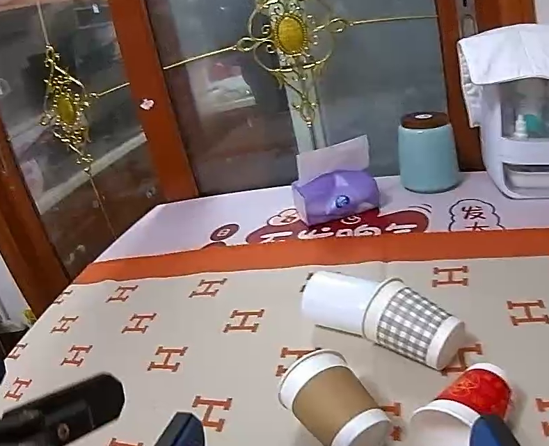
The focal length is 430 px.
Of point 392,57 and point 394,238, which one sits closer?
point 394,238

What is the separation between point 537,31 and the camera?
1.776 ft

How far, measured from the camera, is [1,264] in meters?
1.36

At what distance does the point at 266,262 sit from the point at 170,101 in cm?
50.8

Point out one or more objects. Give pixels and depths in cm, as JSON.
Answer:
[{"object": "red paper cup", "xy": [465, 407], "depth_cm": 25.6}, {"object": "brown paper cup", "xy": [336, 407], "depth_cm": 30.2}, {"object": "white cup", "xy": [336, 299], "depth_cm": 44.1}, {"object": "grey checked cup", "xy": [412, 320], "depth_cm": 36.9}]

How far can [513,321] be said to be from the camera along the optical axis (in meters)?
0.40

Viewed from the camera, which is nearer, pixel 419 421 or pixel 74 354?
pixel 419 421

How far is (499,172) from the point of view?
650mm

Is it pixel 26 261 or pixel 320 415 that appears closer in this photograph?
pixel 320 415

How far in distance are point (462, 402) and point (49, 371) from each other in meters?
0.55

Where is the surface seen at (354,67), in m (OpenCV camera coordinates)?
(0.153, -0.326, 0.829)

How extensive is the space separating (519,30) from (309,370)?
2.002 ft

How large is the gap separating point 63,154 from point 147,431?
1124 millimetres

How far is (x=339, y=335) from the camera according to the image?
1.503 feet

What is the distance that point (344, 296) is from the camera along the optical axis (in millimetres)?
437

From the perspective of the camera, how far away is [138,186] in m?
1.19

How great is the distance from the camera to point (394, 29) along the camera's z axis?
0.77m

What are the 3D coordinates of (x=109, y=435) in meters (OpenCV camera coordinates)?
(-0.190, 0.221, 0.401)
